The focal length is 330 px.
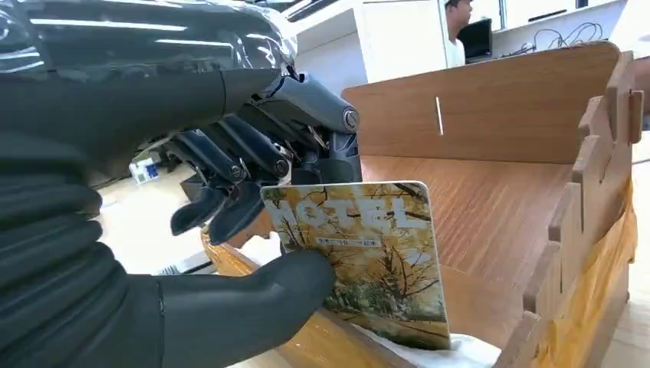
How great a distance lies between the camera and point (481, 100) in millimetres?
193

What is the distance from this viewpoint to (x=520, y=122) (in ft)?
0.595

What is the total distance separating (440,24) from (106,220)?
72.5 centimetres

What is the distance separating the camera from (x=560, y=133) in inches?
6.69

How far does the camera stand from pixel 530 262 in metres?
0.143

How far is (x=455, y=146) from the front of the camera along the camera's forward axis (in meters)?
0.217

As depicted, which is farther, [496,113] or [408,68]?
[408,68]

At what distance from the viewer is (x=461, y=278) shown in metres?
0.151

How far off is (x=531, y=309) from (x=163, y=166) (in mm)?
1240

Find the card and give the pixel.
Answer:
(369, 254)

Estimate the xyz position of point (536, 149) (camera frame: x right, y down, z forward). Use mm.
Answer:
(115, -20, 181)

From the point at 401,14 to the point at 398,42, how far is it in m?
0.037

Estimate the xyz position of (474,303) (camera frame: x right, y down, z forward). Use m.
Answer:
(0.062, 0.050, 0.139)

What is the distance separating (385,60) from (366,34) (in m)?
0.044

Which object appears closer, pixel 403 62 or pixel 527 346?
pixel 527 346

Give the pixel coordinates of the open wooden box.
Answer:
(490, 199)

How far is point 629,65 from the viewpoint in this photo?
13.3 centimetres

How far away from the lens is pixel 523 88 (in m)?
0.173

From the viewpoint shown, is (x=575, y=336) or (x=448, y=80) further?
(x=448, y=80)
